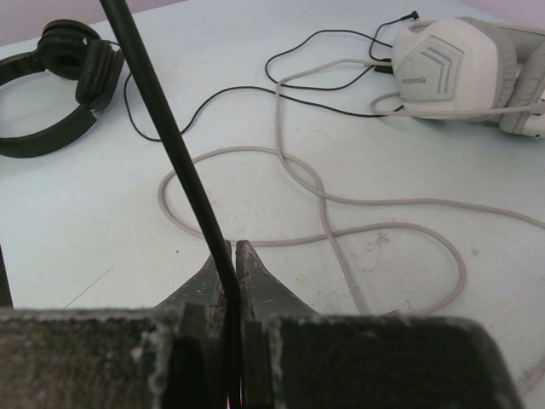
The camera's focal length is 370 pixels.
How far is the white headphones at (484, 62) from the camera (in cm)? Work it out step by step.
Actual size ~ 8.3 cm
Edge pixels: (480, 120), (488, 23)
Size in pixels = sqrt((488 - 480)**2 + (120 - 23)**2) = 97 px
Depth = focal length * actual size / size in pixels = 370 * 8.3 / 97 = 31.7 cm
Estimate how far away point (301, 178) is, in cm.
33.7
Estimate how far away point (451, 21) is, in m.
0.326
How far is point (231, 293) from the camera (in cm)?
9.1
